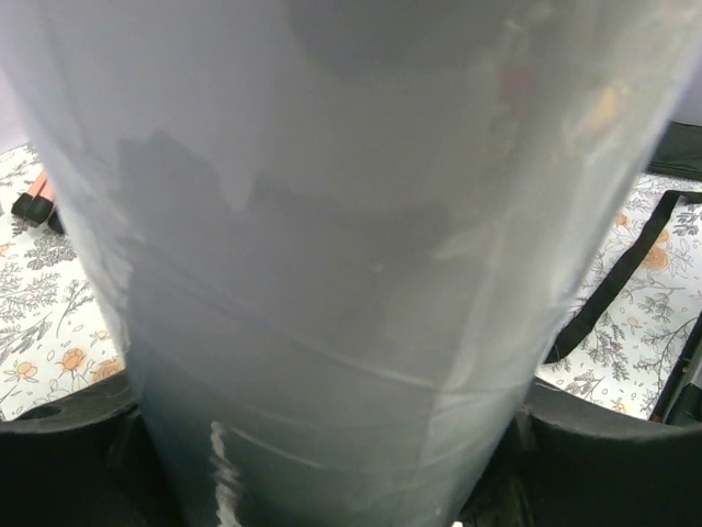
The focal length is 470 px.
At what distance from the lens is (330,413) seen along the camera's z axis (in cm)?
6.6

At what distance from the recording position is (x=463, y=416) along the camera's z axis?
0.235 ft

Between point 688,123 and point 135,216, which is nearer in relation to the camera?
point 135,216

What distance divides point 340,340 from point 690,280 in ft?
1.794

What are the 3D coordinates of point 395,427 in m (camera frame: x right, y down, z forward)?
(0.006, 0.024, 0.069)

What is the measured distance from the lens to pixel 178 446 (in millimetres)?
79

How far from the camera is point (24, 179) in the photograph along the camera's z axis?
1.735ft

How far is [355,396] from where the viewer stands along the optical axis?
0.213ft

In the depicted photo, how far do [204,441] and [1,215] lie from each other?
1.807ft

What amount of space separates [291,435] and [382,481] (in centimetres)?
1.8

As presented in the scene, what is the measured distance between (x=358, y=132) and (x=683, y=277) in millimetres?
554

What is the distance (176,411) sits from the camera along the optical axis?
0.240 ft

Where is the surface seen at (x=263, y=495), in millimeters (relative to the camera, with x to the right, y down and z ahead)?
(-15, 39, 78)

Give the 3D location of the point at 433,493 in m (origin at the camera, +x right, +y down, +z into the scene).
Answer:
(0.014, 0.040, 0.081)

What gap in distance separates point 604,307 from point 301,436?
45.7cm

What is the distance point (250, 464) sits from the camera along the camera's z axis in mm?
74

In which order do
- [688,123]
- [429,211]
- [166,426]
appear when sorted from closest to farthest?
[429,211]
[166,426]
[688,123]

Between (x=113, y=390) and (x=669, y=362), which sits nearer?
(x=113, y=390)

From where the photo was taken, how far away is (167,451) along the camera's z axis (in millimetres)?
82

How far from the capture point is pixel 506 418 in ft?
0.258

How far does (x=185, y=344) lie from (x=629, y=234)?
564 mm

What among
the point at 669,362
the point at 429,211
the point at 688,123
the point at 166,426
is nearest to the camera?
the point at 429,211

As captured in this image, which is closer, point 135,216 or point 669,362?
point 135,216
